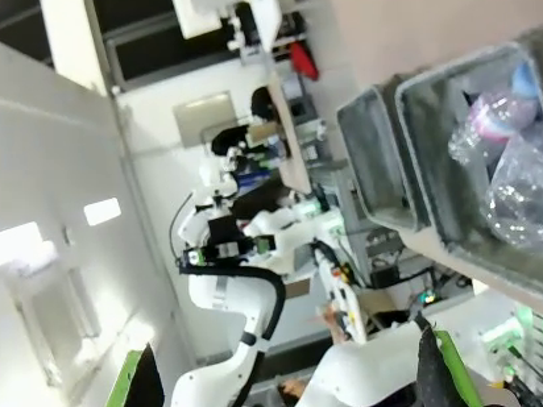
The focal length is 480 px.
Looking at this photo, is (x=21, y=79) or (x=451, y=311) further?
(x=21, y=79)

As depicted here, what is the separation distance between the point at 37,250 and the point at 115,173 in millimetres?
2363

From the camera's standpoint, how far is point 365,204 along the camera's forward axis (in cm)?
91.6

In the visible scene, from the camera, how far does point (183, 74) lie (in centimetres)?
561.1

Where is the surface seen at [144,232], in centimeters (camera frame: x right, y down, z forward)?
(-152.4, 34.1, 566.8)

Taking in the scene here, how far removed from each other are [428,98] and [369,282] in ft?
5.945

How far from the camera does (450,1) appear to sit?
0.517 meters

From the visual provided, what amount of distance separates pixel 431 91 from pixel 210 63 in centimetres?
536.1

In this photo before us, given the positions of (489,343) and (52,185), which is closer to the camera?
(489,343)

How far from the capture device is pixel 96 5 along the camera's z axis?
5.332 m

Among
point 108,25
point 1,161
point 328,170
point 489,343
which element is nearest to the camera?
point 489,343

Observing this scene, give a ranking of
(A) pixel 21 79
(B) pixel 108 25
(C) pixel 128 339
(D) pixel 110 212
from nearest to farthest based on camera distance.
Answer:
(A) pixel 21 79
(C) pixel 128 339
(D) pixel 110 212
(B) pixel 108 25

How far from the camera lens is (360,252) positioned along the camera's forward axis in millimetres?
2255

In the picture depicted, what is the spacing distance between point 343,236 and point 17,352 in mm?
1878

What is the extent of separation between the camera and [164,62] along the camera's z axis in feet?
18.244

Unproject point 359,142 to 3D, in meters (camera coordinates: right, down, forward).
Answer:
(0.167, -0.116, 0.912)

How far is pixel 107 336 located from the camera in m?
3.667

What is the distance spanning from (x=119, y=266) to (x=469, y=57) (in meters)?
4.467

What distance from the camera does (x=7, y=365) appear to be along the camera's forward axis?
2213 millimetres

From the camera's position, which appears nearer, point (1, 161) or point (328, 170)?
point (328, 170)

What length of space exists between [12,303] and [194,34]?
3895 mm

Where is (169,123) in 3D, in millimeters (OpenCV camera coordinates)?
(-1223, -969, 5683)

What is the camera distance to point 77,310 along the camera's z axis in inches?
129.92
